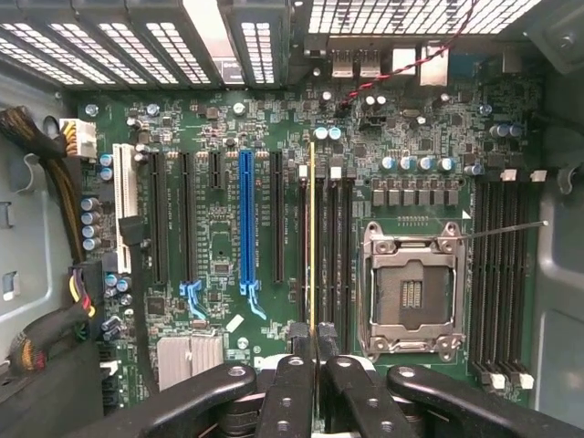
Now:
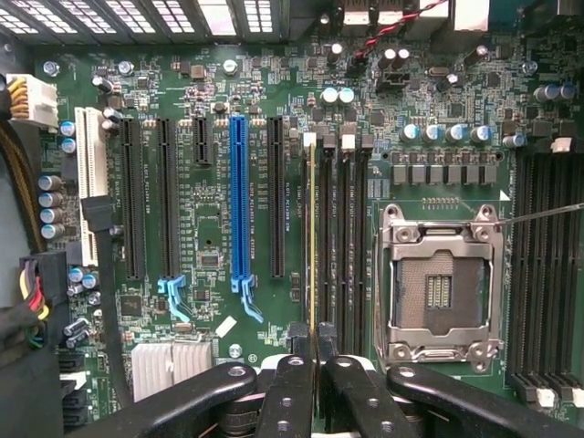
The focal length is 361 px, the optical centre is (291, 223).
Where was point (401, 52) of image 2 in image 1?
[379, 98]
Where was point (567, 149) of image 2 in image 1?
[513, 178]
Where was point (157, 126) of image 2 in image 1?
[179, 158]
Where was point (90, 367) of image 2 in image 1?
[121, 357]
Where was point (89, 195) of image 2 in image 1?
[124, 215]
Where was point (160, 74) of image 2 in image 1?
[181, 114]
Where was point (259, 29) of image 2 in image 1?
[263, 81]
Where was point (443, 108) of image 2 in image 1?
[415, 142]
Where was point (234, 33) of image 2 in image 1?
[242, 82]
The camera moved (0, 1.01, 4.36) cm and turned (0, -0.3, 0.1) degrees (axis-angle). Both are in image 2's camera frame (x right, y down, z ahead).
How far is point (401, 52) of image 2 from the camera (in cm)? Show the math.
Same point in image 1: (379, 98)
Lens distortion: small
With the camera's turn undone = (379, 98) rotated by (0, 0.3, -0.1) degrees = (381, 98)
Disparity in y = 98 - 52 = 46 px
Pixels from centre = 98 - 223 = -125 px
Depth = (focal length * move down - pixels from centre * move ahead) / disparity = (361 * 1.01 - (-125) * 4.36) / 46 = (364.61 - (-545)) / 46 = 909.61 / 46 = 19.8 cm
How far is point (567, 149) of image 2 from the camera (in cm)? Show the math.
Same point in image 1: (513, 178)
Lens distortion: small
With the camera's turn undone = (513, 178) rotated by (0, 0.3, -0.1) degrees = (516, 177)
Disparity in x = 516 - 567 = -51 px
Pixels from centre = 516 - 291 = 225 px
Depth = (focal length * move right - pixels from centre * move ahead) / disparity = (361 * 0 - 225 * 4.36) / (-51) = (0 - 981) / (-51) = -981 / (-51) = 19.2 cm
